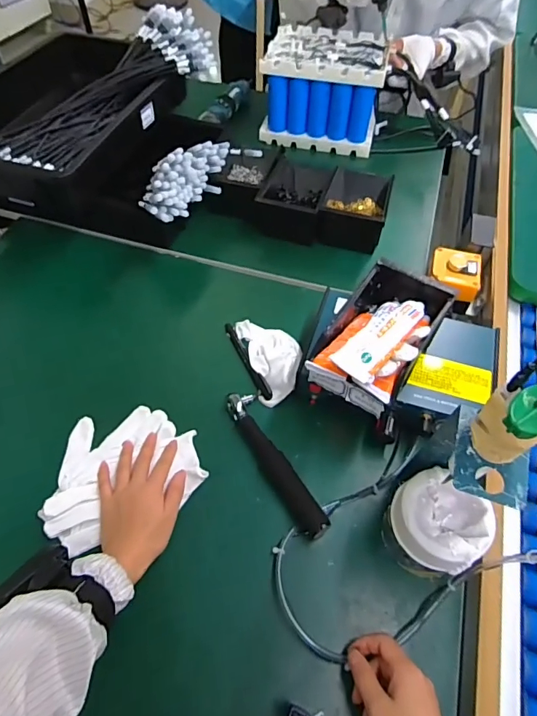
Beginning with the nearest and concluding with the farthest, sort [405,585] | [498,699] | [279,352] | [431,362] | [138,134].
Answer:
[498,699] → [405,585] → [431,362] → [279,352] → [138,134]

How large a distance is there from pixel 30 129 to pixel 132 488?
0.649m

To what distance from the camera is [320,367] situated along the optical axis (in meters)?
0.475

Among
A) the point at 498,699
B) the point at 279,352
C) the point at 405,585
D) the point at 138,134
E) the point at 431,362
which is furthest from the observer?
the point at 138,134

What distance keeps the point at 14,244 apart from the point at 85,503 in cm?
50.0

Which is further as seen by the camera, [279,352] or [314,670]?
[279,352]

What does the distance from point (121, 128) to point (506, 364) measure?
683mm

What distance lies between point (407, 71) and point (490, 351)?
0.642 m

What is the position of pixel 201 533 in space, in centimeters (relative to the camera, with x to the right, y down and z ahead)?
(-7.4, 19.3, 48.7)

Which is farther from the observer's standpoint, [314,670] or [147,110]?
[147,110]

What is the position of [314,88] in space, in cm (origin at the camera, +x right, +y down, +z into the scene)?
(8.8, -51.5, 84.7)

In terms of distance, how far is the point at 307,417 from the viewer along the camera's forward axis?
0.576m

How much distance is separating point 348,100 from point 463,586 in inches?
32.64

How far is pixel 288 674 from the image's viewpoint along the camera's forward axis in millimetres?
424

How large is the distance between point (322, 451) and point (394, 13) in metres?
0.938

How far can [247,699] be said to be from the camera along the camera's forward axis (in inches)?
16.39

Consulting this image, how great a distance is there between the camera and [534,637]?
427mm

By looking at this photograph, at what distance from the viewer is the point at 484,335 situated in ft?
1.889

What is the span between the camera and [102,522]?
48.5 centimetres

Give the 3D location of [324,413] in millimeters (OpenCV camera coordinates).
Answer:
(74, 73, 582)

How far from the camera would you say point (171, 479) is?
0.508 metres

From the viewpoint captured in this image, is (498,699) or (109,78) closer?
(498,699)

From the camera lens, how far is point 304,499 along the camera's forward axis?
1.637ft
